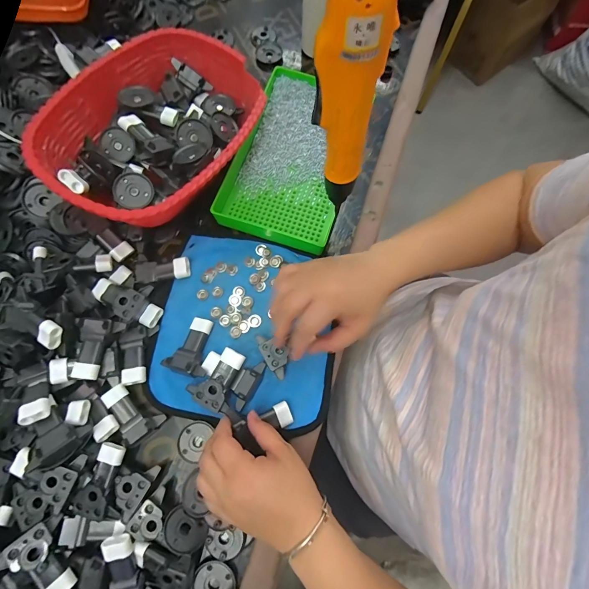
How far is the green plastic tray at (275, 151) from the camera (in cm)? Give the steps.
Edges: (314, 78), (260, 239)
True span: about 22.3 cm
Span in the image = sqrt((314 - 260)^2 + (239 - 78)^2) = 170 px
Focal length: about 320 px
Distance from the camera = focal length * true span / span in the image = 320 * 22.3 / 170 = 42.0 cm
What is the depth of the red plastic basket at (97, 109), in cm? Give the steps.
Edges: (67, 202), (225, 44)
True span: about 27.1 cm
Span in the image = sqrt((225 - 67)^2 + (202 - 44)^2) = 223 px
Distance from the camera = focal length * true span / span in the image = 320 * 27.1 / 223 = 38.9 cm
